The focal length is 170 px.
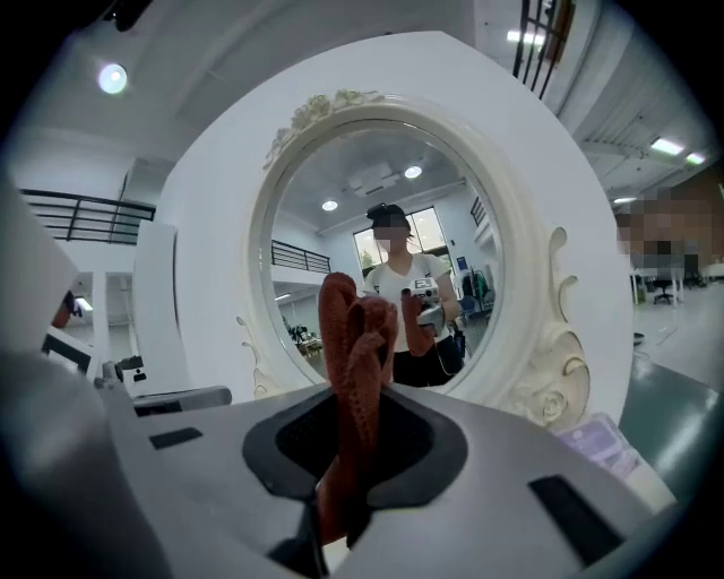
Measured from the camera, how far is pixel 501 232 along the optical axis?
176mm

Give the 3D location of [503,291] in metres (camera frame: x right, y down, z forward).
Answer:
(0.180, -0.002, 0.182)

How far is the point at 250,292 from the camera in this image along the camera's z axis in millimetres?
326

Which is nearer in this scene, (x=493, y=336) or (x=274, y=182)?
(x=493, y=336)

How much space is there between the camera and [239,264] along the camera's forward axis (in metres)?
0.343

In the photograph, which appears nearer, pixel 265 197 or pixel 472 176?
pixel 472 176

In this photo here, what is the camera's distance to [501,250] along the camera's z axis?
0.597ft

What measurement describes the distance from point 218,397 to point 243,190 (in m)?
0.455

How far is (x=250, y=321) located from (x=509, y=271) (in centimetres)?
45.6

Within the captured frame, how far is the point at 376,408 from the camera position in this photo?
0.080m

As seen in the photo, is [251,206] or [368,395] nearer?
[368,395]

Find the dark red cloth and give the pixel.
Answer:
(353,333)

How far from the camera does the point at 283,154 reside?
0.993ft

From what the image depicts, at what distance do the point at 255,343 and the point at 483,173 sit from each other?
19.54 inches

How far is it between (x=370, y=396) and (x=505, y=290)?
210mm

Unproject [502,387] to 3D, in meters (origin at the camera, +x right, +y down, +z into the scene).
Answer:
(0.173, 0.117, 0.160)

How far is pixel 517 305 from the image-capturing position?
163 millimetres

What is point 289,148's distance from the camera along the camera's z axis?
11.76 inches
